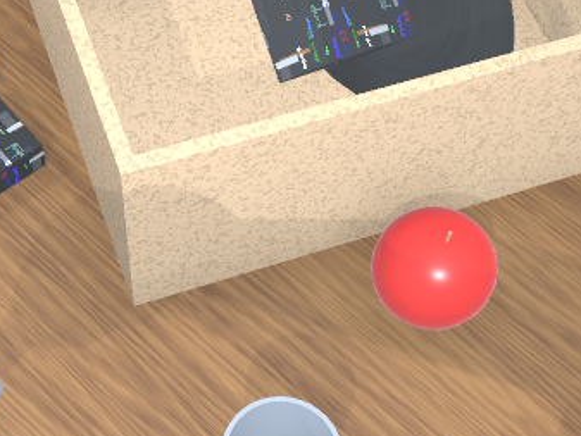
Question: Pixel (554, 273) — depth?
A. 33 cm
B. 49 cm
C. 21 cm
D. 75 cm
Answer: D. 75 cm

Question: Distance of pixel (245, 121) from the lens?
A. 79 cm
B. 114 cm
Answer: A. 79 cm

Question: distance camera pixel (290, 185)
A. 122 cm
B. 64 cm
Answer: B. 64 cm

Question: Compute the norm of the vector from pixel (73, 149) to pixel (554, 273).
A. 21 cm
B. 37 cm
Answer: B. 37 cm

Question: Pixel (119, 71) and pixel (280, 250): distance?
A. 21 cm
B. 3 cm
C. 5 cm
D. 10 cm
Answer: A. 21 cm

Question: Estimate the distance from the camera to pixel (280, 250).
A. 18 cm
B. 28 cm
C. 45 cm
D. 71 cm
Answer: D. 71 cm

Question: camera to pixel (231, 45) distance pls
A. 82 cm
B. 383 cm
C. 38 cm
D. 178 cm
Answer: A. 82 cm

